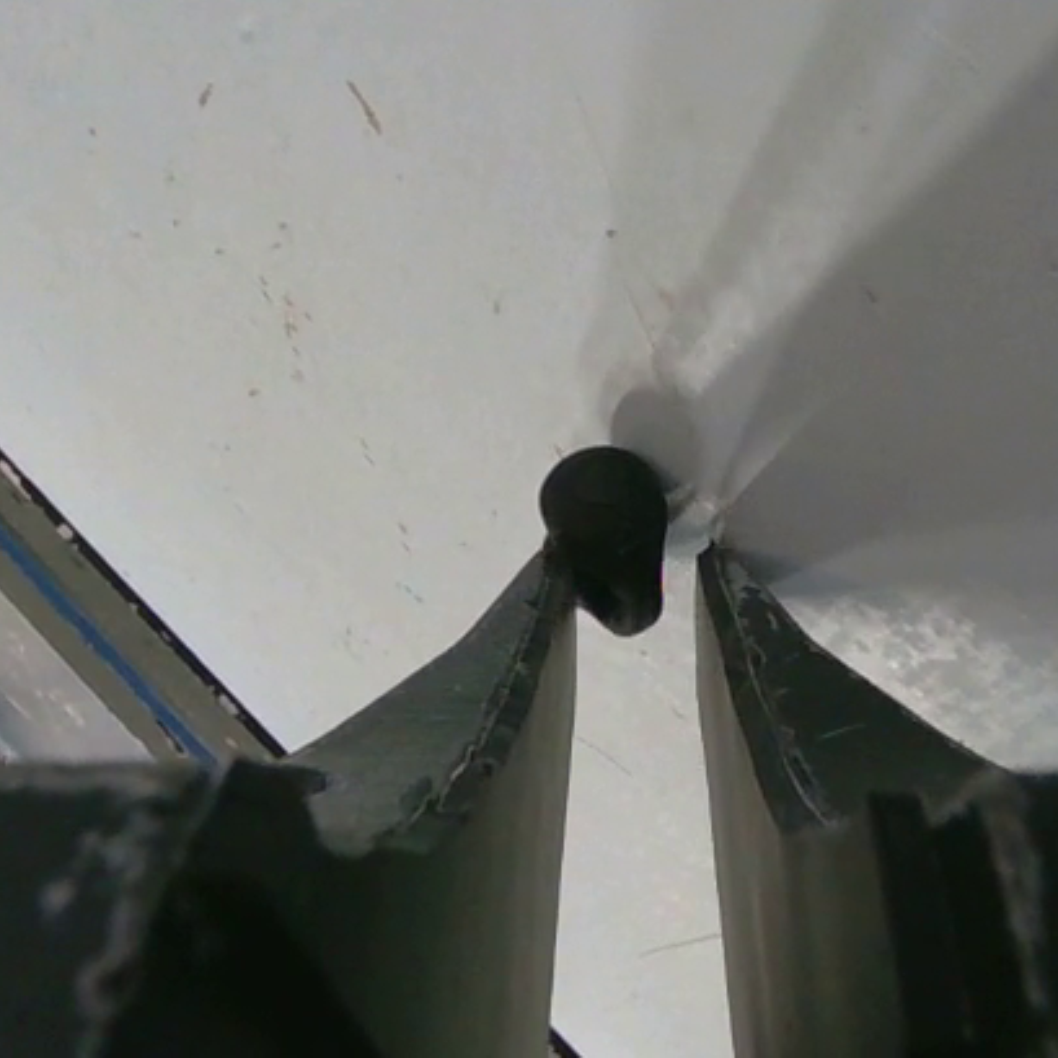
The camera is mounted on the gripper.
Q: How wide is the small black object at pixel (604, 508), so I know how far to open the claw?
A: 1.5 centimeters
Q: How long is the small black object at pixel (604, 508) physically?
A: 2.5 centimeters
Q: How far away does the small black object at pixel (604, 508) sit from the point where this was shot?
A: 14.0 centimeters
